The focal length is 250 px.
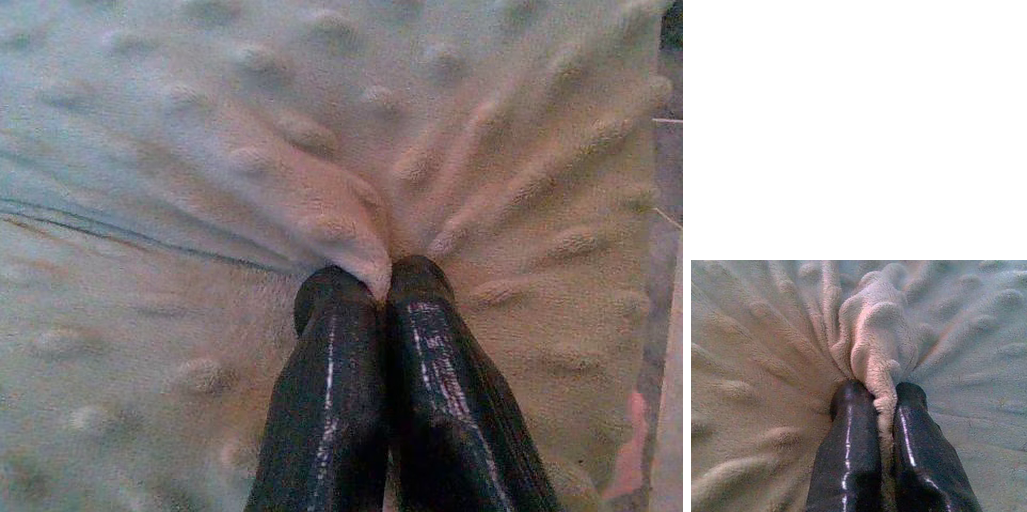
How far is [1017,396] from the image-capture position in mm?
100

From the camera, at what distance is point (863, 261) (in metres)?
0.121

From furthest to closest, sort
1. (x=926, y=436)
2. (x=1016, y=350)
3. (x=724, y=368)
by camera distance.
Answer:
(x=1016, y=350) > (x=724, y=368) > (x=926, y=436)

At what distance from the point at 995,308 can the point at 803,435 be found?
10.3 cm

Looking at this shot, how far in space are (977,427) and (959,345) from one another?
0.115 ft

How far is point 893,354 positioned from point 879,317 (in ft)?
0.047

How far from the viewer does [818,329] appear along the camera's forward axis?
10.2cm

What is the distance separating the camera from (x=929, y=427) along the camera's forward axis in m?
0.066

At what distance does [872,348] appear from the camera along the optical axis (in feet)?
0.270

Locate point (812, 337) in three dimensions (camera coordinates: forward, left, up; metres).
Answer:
(0.102, 0.019, 0.020)

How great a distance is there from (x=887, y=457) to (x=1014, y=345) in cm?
8.1

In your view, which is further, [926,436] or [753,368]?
[753,368]

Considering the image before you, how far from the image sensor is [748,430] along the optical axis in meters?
0.079

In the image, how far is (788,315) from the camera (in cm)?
10.2

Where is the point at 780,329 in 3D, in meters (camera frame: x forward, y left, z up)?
(0.097, 0.030, 0.022)

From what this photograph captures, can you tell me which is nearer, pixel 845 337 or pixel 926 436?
pixel 926 436

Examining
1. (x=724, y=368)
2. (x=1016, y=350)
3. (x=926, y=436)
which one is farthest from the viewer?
(x=1016, y=350)

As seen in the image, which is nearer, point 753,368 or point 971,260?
point 753,368

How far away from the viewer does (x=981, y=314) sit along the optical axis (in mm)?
113

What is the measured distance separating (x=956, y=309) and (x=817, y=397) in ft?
0.239

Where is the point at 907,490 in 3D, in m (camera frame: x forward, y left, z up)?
(0.059, -0.011, -0.024)

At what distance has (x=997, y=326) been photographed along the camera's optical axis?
11.3 cm

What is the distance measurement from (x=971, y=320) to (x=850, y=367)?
60 mm
